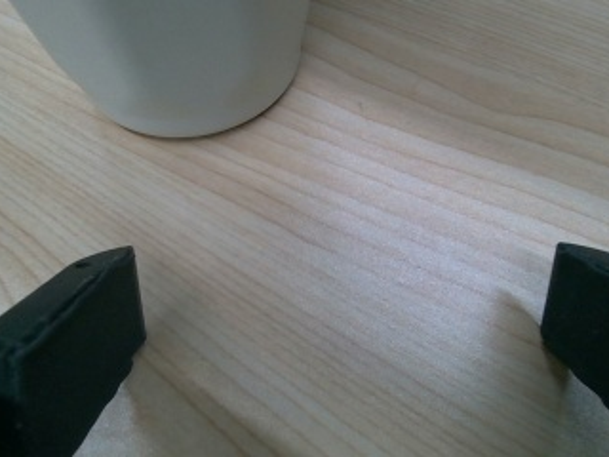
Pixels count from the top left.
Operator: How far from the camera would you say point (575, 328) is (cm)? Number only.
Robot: 7.5
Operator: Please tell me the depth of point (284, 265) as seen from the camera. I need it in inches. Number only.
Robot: 4.1
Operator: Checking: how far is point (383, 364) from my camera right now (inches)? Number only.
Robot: 3.7
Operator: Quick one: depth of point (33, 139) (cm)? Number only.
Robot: 12.1
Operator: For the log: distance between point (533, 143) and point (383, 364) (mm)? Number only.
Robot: 80
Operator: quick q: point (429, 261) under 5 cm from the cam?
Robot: no
